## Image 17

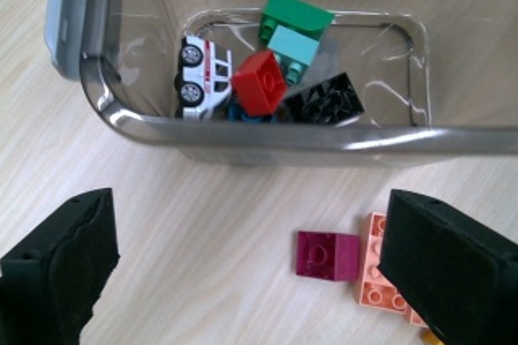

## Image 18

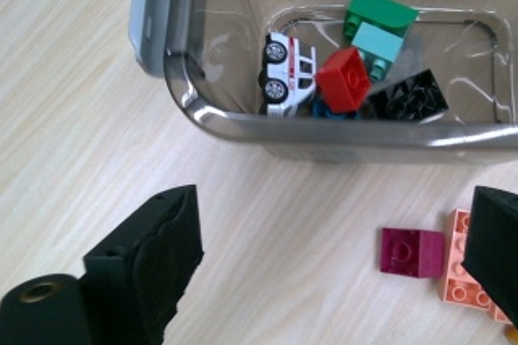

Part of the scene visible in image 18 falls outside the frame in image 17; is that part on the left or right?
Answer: left
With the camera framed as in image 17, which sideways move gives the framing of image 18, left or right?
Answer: left
